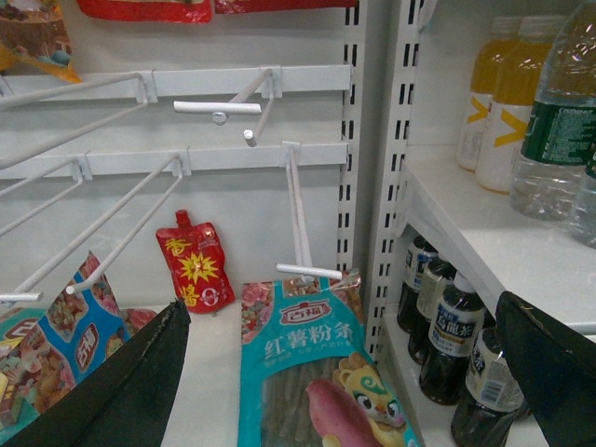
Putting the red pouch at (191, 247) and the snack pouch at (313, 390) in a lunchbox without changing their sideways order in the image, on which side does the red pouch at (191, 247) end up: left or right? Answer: left
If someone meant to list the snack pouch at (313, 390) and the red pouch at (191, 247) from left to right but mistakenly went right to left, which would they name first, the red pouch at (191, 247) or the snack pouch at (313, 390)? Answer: the snack pouch
